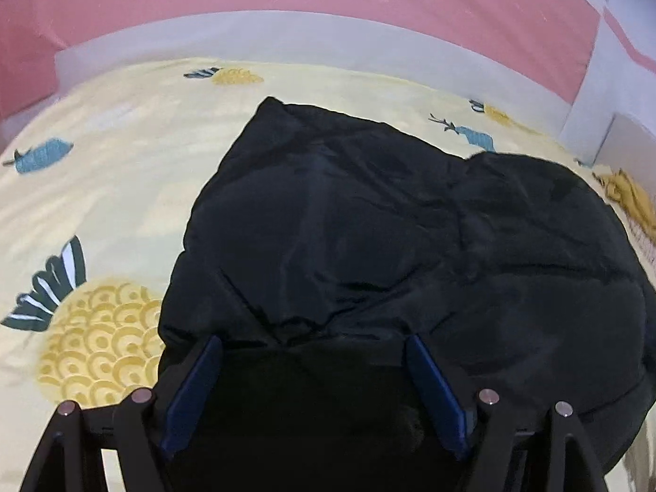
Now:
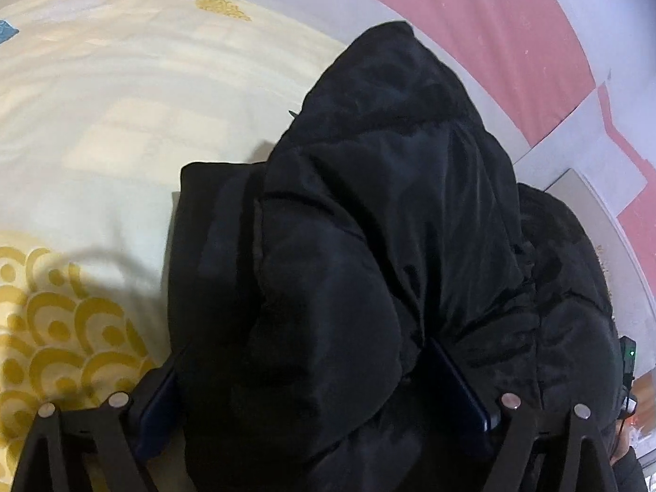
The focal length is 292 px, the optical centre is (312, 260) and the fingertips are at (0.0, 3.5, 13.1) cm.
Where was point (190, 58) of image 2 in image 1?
[214, 136]
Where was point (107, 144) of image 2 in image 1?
[161, 217]
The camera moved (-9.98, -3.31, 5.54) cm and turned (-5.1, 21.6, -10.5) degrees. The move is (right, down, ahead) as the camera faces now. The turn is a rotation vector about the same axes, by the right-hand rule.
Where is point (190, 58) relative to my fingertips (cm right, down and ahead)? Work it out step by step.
In image 1: (214, 136)
Lens distortion: too large to triangulate
Depth ≈ 20.7 cm
Right of the camera ≈ -11.4 cm
Down from the camera ≈ -19.0 cm
From the fingertips = (right, down, depth) − fingertips = (-11.4, -19.0, 20.7) − (0.0, 3.5, 13.1) = (-11.4, -22.5, 7.6) cm
Is that point where the fingertips would close? no
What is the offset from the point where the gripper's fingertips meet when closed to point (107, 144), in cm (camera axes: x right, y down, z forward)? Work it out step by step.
In image 1: (161, 217)
Lens distortion: too large to triangulate
Depth ≈ 11.5 cm
Right of the camera ≈ -10.7 cm
Down from the camera ≈ -6.1 cm
From the fingertips = (right, down, depth) − fingertips = (-10.7, -6.1, 11.5) − (0.0, 3.5, 13.1) = (-10.7, -9.6, -1.6) cm
Is that point where the fingertips would close? no
